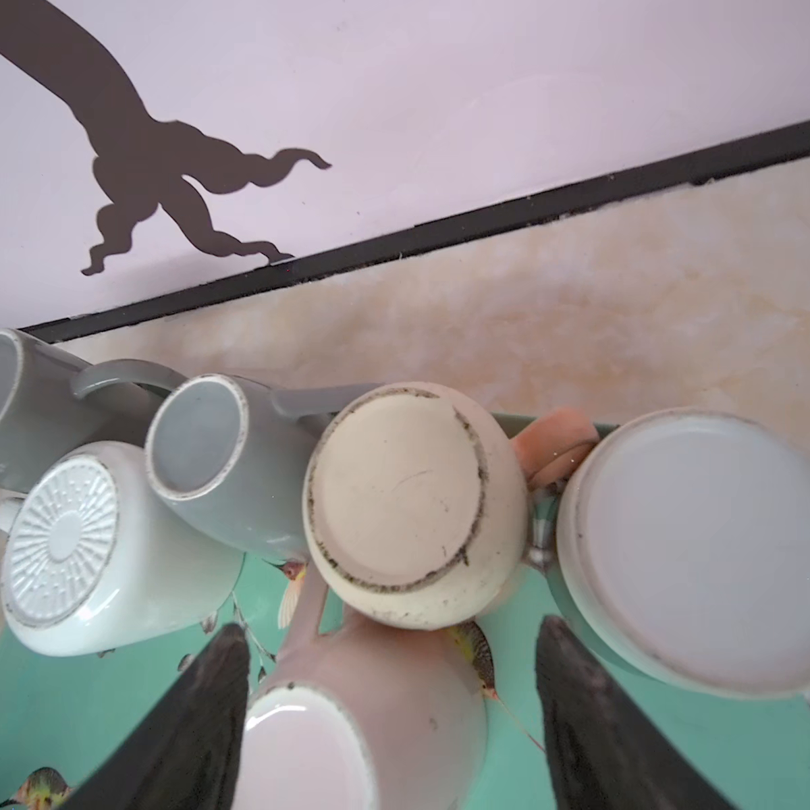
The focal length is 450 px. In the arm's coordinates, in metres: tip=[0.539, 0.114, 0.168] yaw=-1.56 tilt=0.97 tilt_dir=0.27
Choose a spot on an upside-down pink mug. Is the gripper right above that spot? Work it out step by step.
Upside-down pink mug: at (391, 694)
Where the gripper would land: (497, 642)
Gap right in the image: about -0.025 m
Gap up in the image: about -0.015 m
Image right, in the arm's axes = (cos(yaw), sin(yaw)) = (cos(-1.56), sin(-1.56)) = (0.011, -1.000)
Image up, in the arm's axes = (-sin(yaw), cos(yaw)) = (1.000, 0.011)
Move = gap right * image right + gap up * image up = -0.025 * (0.011, -1.000) + (-0.015) * (1.000, 0.011) = (-0.015, 0.025) m
New position = tip + move = (0.539, 0.114) + (-0.015, 0.025) = (0.524, 0.139) m
Length of the move = sqrt((-0.015)^2 + 0.025^2) = 0.029 m
Lined up (within 0.02 m)? 0.029 >= 0.02, so no
